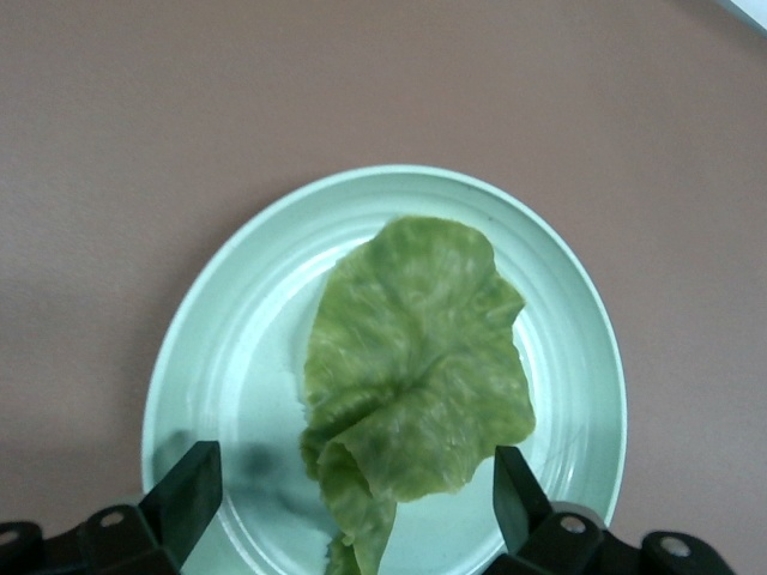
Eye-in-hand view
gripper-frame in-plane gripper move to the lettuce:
right 1 inch and up 1 inch
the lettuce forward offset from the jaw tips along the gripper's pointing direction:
1 inch
